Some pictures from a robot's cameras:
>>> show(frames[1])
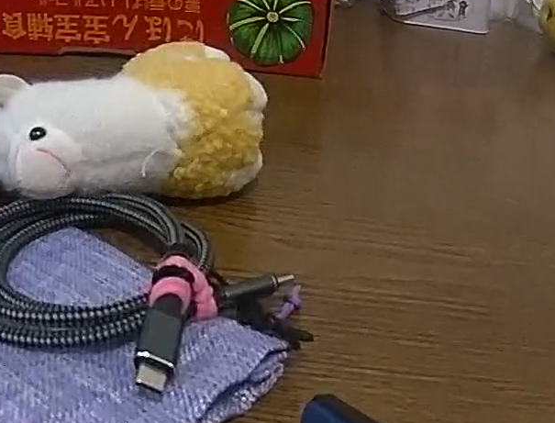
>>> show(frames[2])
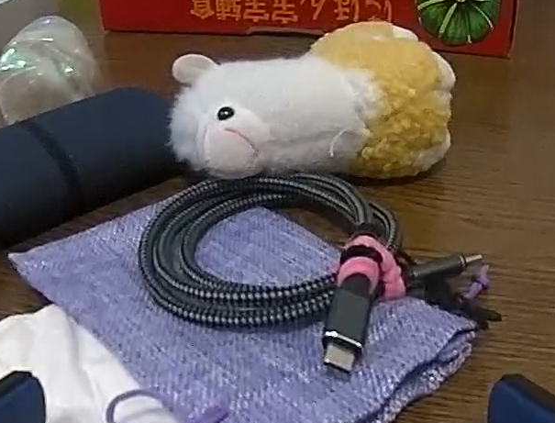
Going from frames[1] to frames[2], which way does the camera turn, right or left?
left
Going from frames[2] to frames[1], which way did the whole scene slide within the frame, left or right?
left
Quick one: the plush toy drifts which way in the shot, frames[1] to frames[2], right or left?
right
